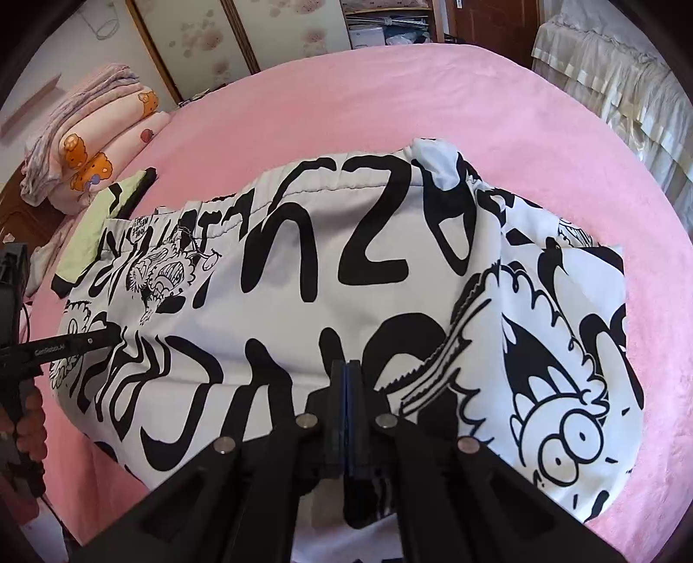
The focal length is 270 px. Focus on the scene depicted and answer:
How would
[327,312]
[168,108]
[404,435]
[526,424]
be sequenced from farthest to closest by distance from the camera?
[168,108] > [327,312] > [526,424] > [404,435]

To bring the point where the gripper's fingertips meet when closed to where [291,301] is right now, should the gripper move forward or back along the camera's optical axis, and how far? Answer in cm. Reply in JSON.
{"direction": "forward", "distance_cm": 4.3}

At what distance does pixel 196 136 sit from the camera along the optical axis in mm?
524

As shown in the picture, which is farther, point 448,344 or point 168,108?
point 168,108

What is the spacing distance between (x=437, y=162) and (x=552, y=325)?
0.448 feet

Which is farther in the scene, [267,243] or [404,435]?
[267,243]

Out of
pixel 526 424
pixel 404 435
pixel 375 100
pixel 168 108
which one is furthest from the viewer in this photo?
pixel 168 108

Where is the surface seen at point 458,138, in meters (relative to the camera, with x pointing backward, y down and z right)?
(-0.250, -0.184, 0.131)

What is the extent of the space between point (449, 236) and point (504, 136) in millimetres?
218

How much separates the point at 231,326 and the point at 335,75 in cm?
71.1

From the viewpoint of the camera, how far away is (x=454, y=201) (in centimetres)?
16.4

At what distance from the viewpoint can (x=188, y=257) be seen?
0.227 metres

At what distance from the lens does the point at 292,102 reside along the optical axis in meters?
0.448

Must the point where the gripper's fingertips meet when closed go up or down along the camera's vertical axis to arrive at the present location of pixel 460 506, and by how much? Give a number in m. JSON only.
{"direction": "down", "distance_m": 0.019}

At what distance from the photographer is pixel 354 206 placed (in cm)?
16.5

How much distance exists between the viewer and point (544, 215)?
166mm

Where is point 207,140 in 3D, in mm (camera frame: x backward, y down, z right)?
(-468, -355, -315)

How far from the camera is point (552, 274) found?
5.85 inches

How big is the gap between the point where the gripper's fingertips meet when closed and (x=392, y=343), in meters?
0.032

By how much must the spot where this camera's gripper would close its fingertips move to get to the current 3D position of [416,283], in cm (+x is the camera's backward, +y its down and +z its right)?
(-2.9, -4.4, 4.2)

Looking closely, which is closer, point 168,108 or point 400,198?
point 400,198

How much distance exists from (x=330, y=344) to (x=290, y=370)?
30 mm

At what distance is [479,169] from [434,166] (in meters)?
0.093

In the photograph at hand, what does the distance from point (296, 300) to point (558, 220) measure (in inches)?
8.61

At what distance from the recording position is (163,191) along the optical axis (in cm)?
38.7

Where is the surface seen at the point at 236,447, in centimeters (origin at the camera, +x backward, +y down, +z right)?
(-6.3, 4.3, -3.1)

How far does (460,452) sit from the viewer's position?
62mm
